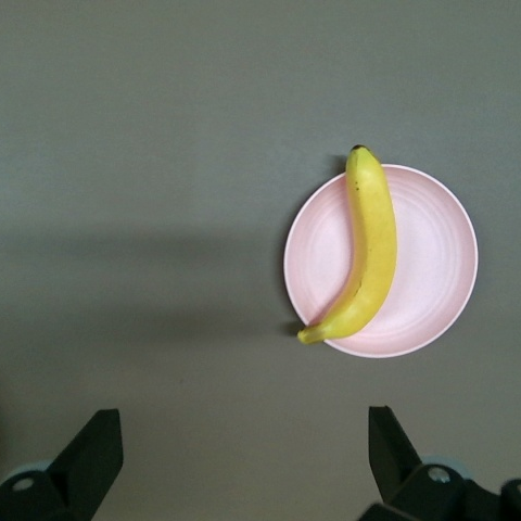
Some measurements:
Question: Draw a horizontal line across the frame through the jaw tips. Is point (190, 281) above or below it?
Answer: Above.

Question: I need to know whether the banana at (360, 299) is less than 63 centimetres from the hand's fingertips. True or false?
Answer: True.

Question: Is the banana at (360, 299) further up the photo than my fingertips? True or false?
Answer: True.

